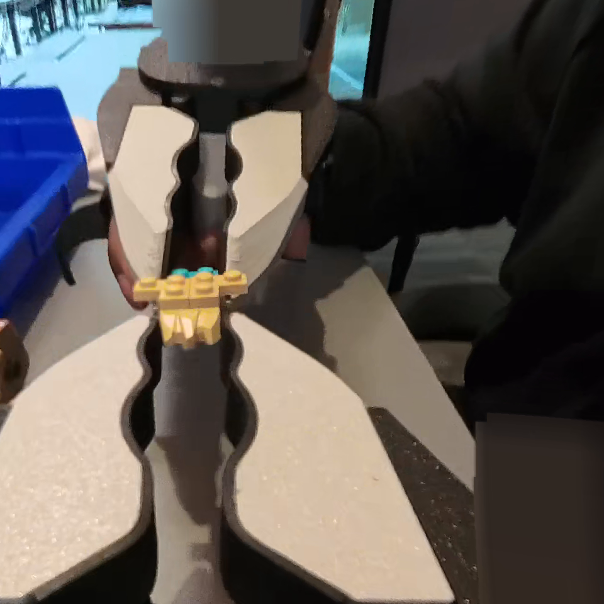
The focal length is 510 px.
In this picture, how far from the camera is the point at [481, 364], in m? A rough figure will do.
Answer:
0.37m
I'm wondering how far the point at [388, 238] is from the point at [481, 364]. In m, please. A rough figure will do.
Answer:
0.12m
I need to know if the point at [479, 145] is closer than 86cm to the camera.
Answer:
Yes
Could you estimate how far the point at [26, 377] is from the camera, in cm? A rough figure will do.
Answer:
25cm
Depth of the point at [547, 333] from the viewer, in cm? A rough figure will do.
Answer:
32cm
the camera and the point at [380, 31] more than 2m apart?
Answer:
No
